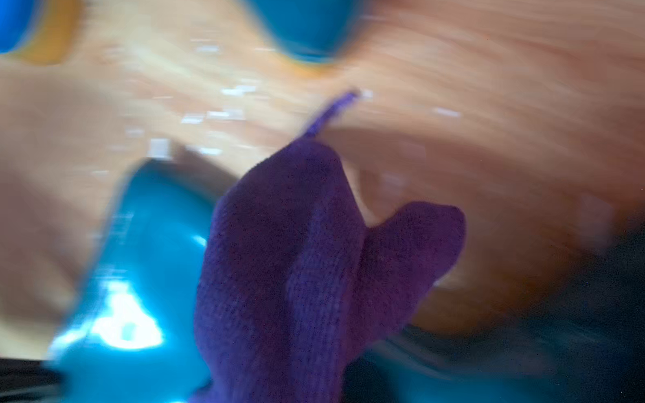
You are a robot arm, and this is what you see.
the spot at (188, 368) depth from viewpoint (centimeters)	15.3
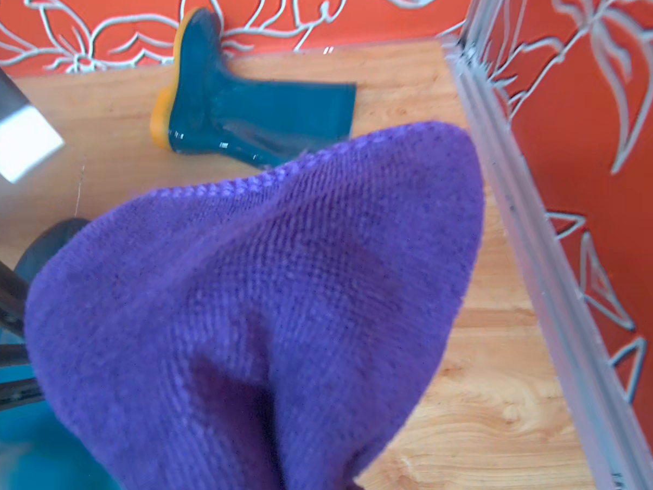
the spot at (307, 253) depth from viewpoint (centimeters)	7.2
